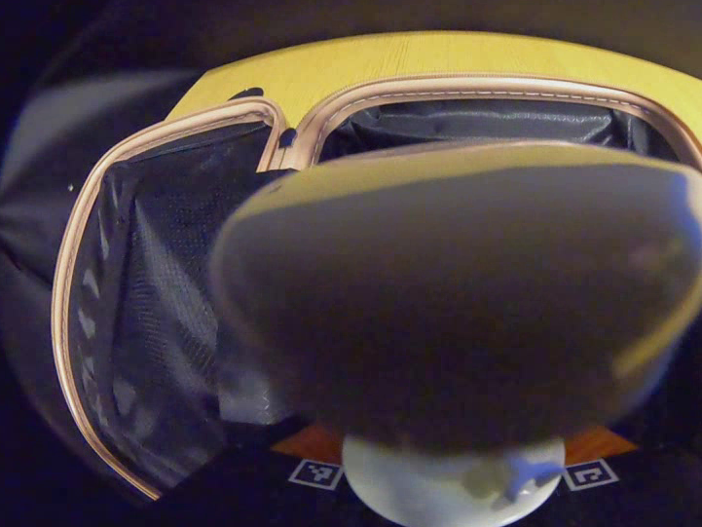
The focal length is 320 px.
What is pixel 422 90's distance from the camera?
15.8 centimetres

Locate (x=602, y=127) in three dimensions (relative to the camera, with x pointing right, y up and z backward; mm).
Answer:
(155, 105, -135)

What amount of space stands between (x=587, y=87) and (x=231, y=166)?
0.772 ft

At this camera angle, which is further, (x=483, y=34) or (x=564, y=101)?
(x=483, y=34)

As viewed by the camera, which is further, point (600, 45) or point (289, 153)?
point (600, 45)

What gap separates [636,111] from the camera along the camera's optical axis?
0.375ft

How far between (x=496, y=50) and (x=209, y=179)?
321mm

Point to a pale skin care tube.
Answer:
[467,286]

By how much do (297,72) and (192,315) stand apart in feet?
1.026

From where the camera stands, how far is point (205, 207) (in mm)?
177

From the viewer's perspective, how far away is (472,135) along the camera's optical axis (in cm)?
16.3

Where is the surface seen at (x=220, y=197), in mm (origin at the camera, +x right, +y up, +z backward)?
(-82, 42, -175)

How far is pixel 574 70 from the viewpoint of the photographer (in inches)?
8.30

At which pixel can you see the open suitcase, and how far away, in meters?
(458,84), 0.152 meters

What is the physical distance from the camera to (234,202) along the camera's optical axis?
0.554ft

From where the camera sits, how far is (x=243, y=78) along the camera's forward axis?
32.6 centimetres

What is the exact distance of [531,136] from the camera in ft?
0.503

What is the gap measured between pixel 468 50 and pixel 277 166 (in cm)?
27.7
